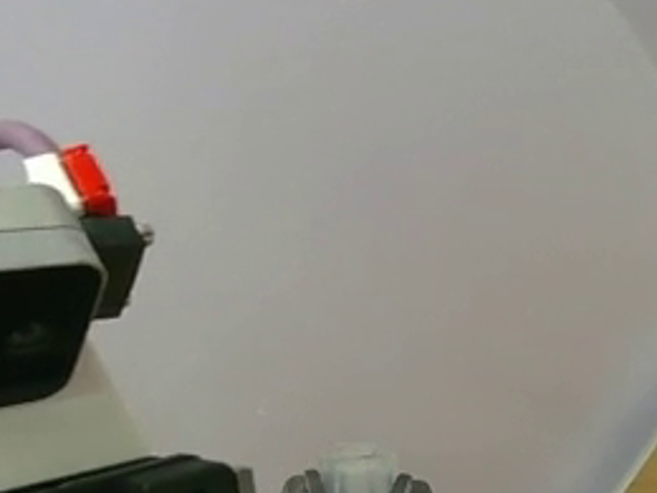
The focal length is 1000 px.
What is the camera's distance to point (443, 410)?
28.15 inches

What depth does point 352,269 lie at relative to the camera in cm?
68.3

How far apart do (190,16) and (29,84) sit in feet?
0.35

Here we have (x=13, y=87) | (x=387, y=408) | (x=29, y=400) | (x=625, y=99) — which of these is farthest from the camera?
(x=625, y=99)

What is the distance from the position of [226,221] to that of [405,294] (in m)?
0.14

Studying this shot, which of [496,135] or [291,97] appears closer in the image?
[291,97]

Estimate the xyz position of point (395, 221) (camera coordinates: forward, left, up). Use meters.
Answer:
(0.697, -0.047, 0.017)

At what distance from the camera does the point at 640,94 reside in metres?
0.78

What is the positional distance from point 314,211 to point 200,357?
123mm

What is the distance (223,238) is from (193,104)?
84mm

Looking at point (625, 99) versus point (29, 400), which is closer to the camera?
point (29, 400)

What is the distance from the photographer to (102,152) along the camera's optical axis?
0.62 m

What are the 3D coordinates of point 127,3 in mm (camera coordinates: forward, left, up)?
(622, 118, 142)

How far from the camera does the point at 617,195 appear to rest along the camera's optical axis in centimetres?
77.5

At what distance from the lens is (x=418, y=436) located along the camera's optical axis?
2.320 feet

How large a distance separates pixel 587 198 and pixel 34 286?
63.5 centimetres

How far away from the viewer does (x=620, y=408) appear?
2.566 ft

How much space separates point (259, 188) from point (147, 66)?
0.326 ft

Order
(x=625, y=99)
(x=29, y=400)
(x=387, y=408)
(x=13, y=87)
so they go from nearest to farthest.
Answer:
1. (x=29, y=400)
2. (x=13, y=87)
3. (x=387, y=408)
4. (x=625, y=99)

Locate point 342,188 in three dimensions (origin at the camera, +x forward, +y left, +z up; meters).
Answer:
(0.680, -0.010, 0.038)

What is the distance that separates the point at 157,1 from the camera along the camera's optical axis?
24.76 inches

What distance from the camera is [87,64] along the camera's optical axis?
61.2 cm
